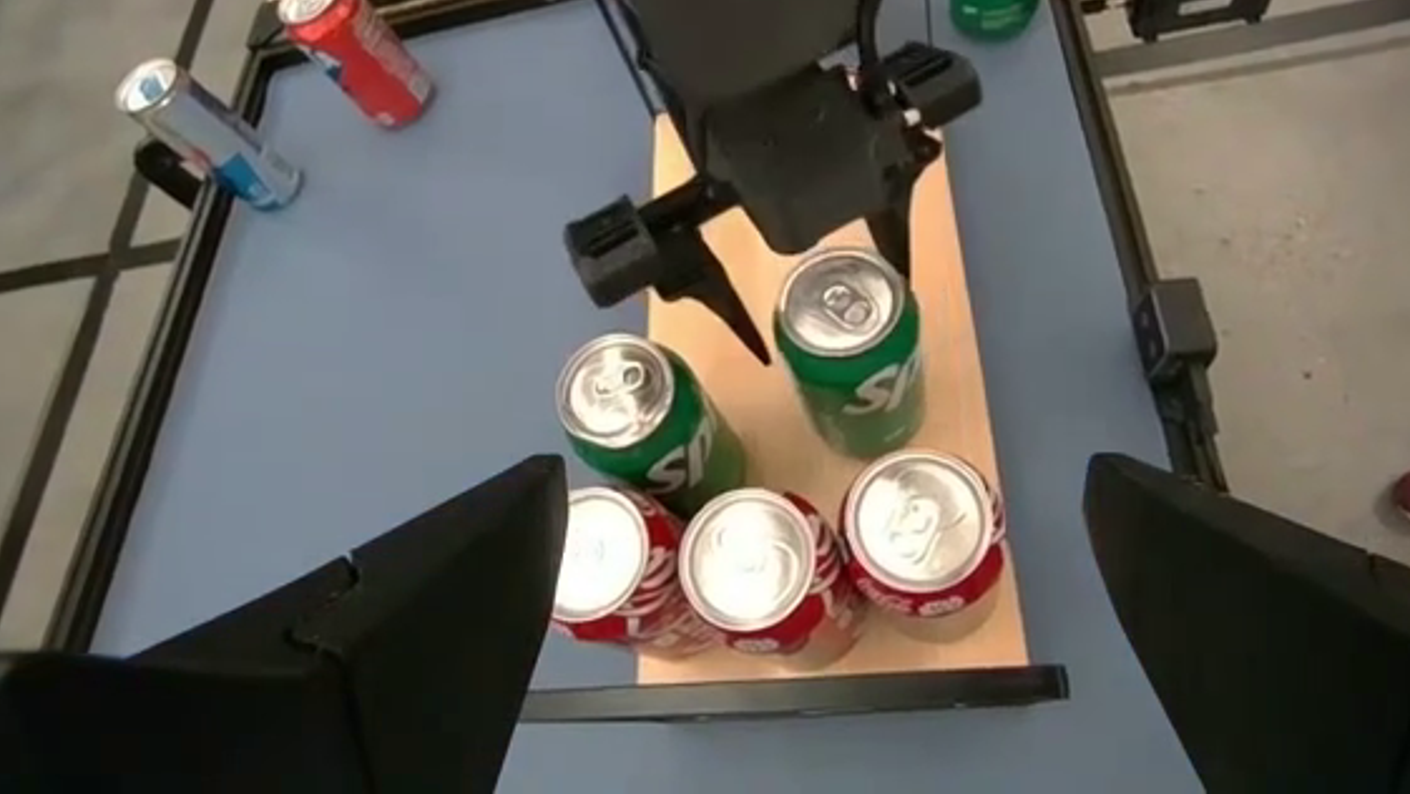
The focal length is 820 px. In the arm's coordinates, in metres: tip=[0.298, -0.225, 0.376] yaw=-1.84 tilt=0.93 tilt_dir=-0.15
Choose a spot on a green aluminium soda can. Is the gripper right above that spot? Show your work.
Green aluminium soda can: pixel (652, 433)
Spot straight below the gripper: (875, 713)
Offset right in the picture ≈ -0.084 m
Offset up in the picture ≈ 0.112 m
Picture right, in the arm's axes = (cos(yaw), sin(yaw)) = (cos(-1.84), sin(-1.84)) = (-0.266, -0.964)
Picture up, in the arm's axes = (-sin(yaw), cos(yaw)) = (0.964, -0.266)
Move = offset right * picture right + offset up * picture up = -0.084 * (-0.266, -0.964) + 0.112 * (0.964, -0.266) = (0.130, 0.051) m
New position = tip + move = (0.298, -0.225) + (0.130, 0.051) = (0.428, -0.174) m
Length of the move = sqrt(0.130^2 + 0.051^2) = 0.140 m
Lined up (within 0.02 m)? 0.140 >= 0.02, so no
